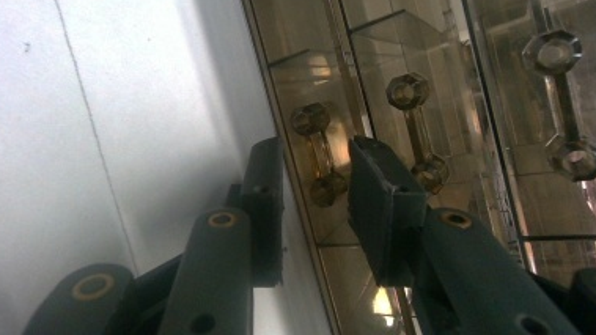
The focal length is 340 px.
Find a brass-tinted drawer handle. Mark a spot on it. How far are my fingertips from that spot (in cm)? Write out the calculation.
Where the fingertips would meet: at (314, 165), depth ≈ 11.2 cm
Brass-tinted drawer handle: at (552, 51), depth ≈ 7.8 cm
Ahead = object depth - fingertip depth = 7.8 - 11.2 = -3.4 cm
Right of the fingertips ≈ 5.3 cm
Down from the fingertips ≈ -2.8 cm
Total distance = sqrt(ahead^2 + right^2 + down^2) = sqrt((-3.4)^2 + 5.3^2 + (-2.8)^2) = 6.9 cm
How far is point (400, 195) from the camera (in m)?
0.067
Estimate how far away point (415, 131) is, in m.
0.100
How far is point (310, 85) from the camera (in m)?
0.118
